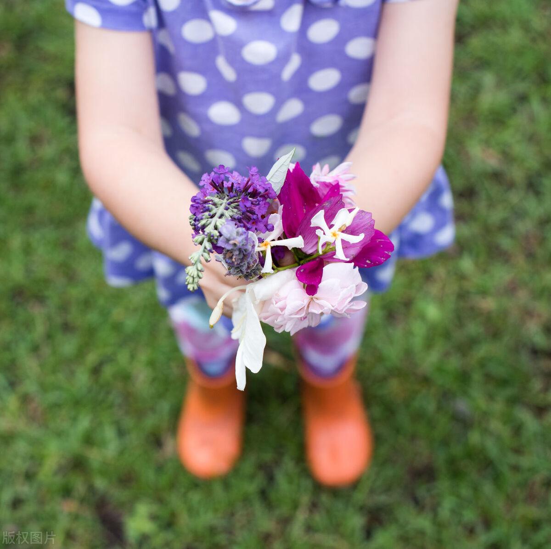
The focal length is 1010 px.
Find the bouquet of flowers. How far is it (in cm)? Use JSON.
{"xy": [265, 239], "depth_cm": 60.5}
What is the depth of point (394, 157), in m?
0.74
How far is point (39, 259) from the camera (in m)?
1.37
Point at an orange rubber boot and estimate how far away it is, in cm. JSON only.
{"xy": [335, 427], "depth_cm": 119.0}
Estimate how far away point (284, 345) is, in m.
1.29
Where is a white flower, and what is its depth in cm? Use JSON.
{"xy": [250, 322], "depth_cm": 60.5}
